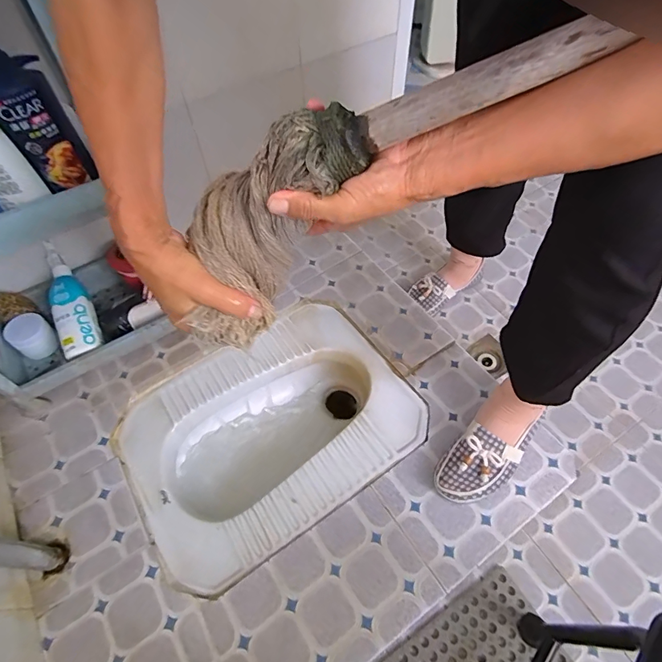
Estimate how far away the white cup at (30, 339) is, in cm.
79.4
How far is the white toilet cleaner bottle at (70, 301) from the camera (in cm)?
78.0
